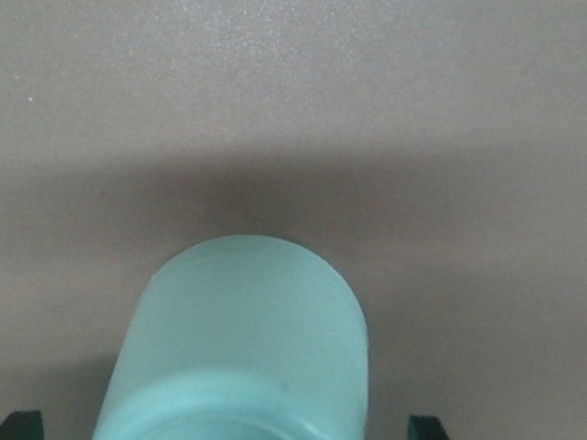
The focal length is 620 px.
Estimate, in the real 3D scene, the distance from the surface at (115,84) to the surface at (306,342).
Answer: 10.0cm.
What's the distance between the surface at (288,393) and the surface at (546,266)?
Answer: 11.3cm.
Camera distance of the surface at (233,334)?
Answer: 13.2cm.
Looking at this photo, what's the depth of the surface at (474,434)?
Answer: 20.6cm.
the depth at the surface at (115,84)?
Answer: 18.3cm.
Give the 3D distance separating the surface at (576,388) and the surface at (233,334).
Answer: 12.9cm.
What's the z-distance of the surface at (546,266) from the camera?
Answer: 19.4cm.
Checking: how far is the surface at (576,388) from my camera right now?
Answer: 20.2cm.
